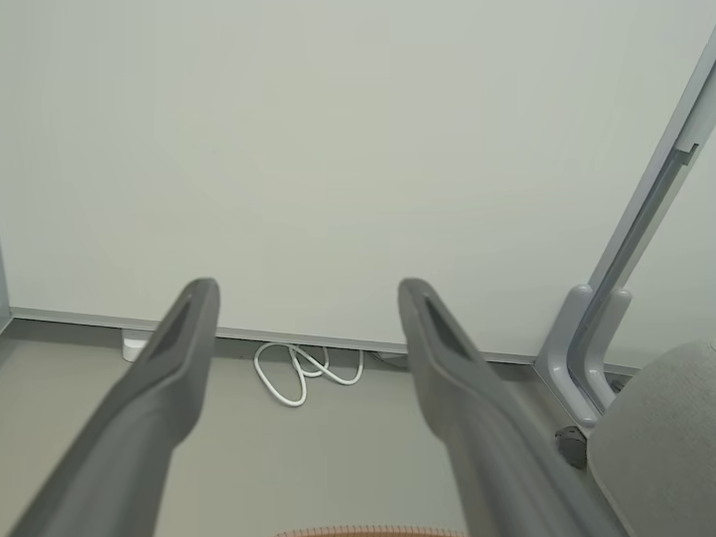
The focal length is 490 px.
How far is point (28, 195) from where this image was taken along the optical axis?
638mm

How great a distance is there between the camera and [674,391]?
22.09 inches

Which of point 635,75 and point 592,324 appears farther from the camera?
point 592,324

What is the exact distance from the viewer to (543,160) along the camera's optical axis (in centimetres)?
72.6

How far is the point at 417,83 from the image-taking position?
2.111 feet

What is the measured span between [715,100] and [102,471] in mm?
898

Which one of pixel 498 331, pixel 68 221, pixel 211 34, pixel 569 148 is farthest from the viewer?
pixel 498 331

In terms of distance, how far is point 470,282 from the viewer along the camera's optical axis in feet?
2.689

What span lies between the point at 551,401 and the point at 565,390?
0.071 m

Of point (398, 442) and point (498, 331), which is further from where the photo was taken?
point (498, 331)

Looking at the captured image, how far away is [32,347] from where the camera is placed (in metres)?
0.757

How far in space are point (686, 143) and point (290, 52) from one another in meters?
0.604

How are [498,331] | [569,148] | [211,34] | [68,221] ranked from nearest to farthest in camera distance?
[211,34] < [68,221] < [569,148] < [498,331]

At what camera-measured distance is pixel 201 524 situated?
1.920 ft

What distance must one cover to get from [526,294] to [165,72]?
65.8cm

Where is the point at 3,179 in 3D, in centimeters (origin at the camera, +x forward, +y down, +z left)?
(62.2, -12.2, 48.3)

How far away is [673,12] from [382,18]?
390mm

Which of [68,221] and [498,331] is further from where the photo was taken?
[498,331]

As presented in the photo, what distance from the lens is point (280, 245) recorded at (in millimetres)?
734

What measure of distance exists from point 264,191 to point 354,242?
15.9 centimetres

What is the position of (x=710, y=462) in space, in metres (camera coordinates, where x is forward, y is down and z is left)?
(0.495, 0.192, -0.349)

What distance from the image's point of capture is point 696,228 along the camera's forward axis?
0.830m

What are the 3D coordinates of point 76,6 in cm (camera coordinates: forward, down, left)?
(53.8, -31.0, 33.0)
